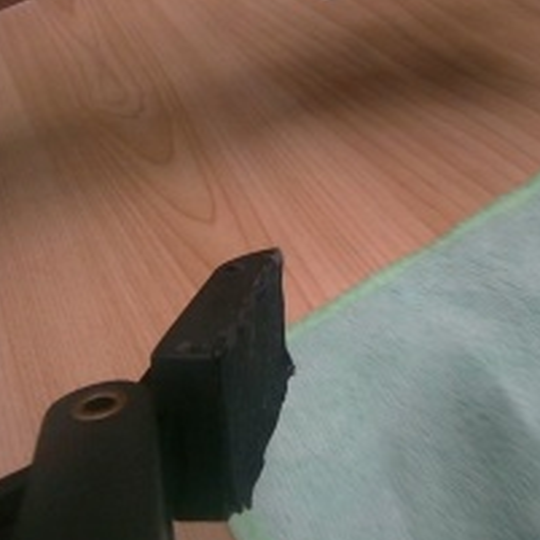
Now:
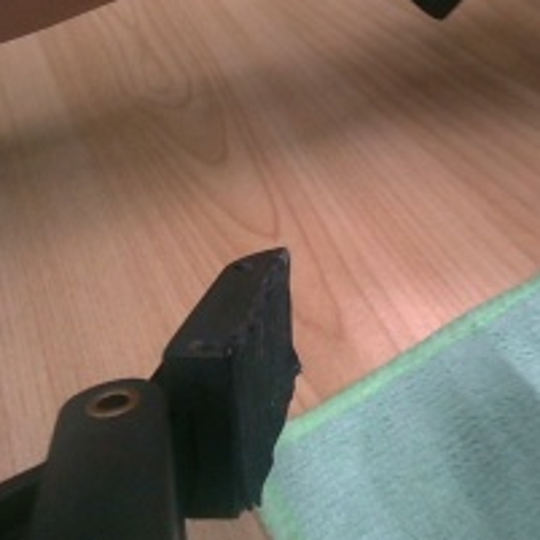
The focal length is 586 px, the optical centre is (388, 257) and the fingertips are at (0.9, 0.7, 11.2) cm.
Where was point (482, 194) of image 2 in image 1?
[393, 178]
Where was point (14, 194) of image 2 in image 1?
out of view
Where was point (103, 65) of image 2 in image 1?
[64, 83]
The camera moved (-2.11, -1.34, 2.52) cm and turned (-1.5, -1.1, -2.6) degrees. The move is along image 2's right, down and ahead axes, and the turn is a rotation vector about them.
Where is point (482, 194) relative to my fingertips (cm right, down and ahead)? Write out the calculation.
Match in image 1: (393, 178)
Lens distortion: small
With the camera's turn undone = (393, 178) rotated by (1.5, 1.1, 2.6) degrees = (408, 163)
Shift in x = 408 - 482 = -74 px
Pixels from centre = 408 - 388 = 20 px
Depth = (focal length * move right - pixels from centre * move ahead) / shift = (586 * (-2.11) - 20 * 2.52) / (-74) = (-1236.46 - 50.4) / (-74) = -1286.86 / (-74) = 17.4 cm
Right of the camera = (x - centre x) * depth / focal length = (482 - 388) * 17.4 / 586 = 2.8 cm
Down from the camera = (y - centre y) * depth / focal length = (194 - 257) * 17.4 / 586 = -1.9 cm
From the fingertips = (right, down, depth) - fingertips = (2.8, -1.9, 17.4) - (0.9, 0.7, 11.2) = (1.9, -2.6, 6.2) cm
Between the fingers? no
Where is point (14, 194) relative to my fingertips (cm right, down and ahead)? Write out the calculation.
Match in image 1: out of view, so can't triangulate
Depth by eye: about 18.9 cm
Right of the camera = (x - centre x) * depth / focal length = (14 - 388) * 18.9 / 586 = -12.1 cm
Down from the camera = (y - centre y) * depth / focal length = (194 - 257) * 18.9 / 586 = -2.0 cm
From the fingertips = (right, down, depth) - fingertips = (-12.1, -2.0, 18.9) - (0.9, 0.7, 11.2) = (-13.0, -2.7, 7.7) cm
Between the fingers? no
